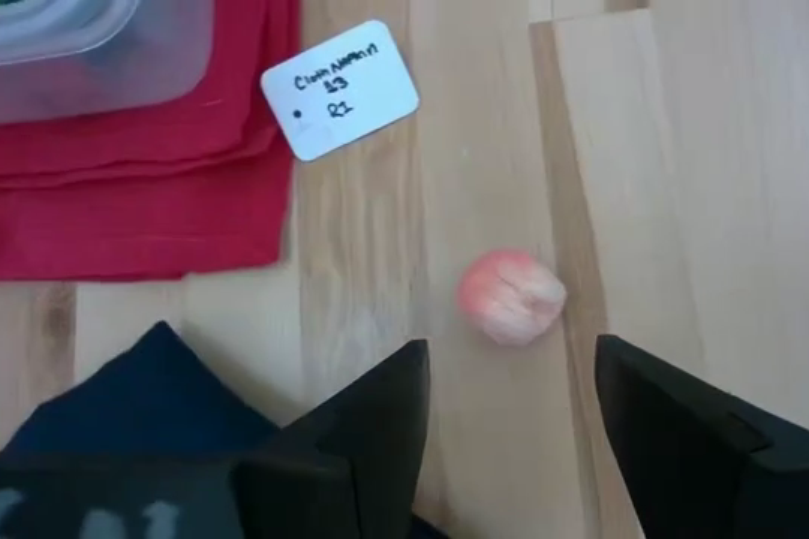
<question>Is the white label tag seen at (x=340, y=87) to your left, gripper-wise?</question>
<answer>Yes</answer>
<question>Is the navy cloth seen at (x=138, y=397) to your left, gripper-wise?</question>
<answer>Yes</answer>
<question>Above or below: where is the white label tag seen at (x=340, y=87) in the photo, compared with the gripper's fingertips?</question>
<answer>Above</answer>
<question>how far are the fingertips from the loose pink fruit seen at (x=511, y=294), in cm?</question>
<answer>3.6 cm</answer>
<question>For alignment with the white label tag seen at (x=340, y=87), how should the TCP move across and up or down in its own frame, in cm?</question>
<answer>Left by 5.6 cm / up by 5.9 cm</answer>
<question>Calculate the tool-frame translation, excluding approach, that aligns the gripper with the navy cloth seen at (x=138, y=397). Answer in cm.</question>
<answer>Left by 11.8 cm / down by 3.7 cm</answer>
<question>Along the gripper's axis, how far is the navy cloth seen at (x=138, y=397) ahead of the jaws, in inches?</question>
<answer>1.5 in</answer>
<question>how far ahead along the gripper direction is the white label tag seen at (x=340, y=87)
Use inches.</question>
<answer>3.6 in</answer>
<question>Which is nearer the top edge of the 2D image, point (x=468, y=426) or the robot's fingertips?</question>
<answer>The robot's fingertips</answer>
